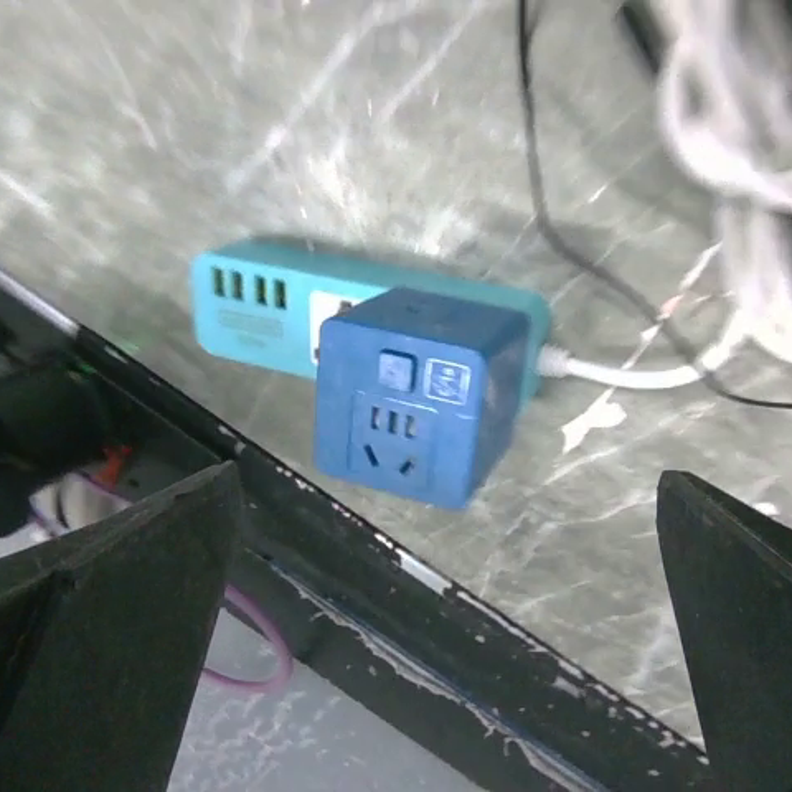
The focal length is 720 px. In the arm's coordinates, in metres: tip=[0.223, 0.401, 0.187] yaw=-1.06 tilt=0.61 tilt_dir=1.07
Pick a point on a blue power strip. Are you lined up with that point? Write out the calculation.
Blue power strip: at (273, 287)
Going straight down, the gripper lands at: (609, 300)
Offset right in the picture: about -0.139 m
Offset up in the picture: about 0.003 m
Picture right, in the arm's axes = (cos(yaw), sin(yaw)) = (cos(-1.06), sin(-1.06)) = (0.489, -0.872)
Picture up, in the arm's axes = (-sin(yaw), cos(yaw)) = (0.872, 0.489)
Move = offset right * picture right + offset up * picture up = -0.139 * (0.489, -0.872) + 0.003 * (0.872, 0.489) = (-0.065, 0.123) m
New position = tip + move = (0.223, 0.401) + (-0.065, 0.123) = (0.158, 0.524) m
Distance to move = sqrt((-0.065)^2 + 0.123^2) = 0.139 m
Lined up (within 0.02 m)? 0.139 >= 0.02, so no
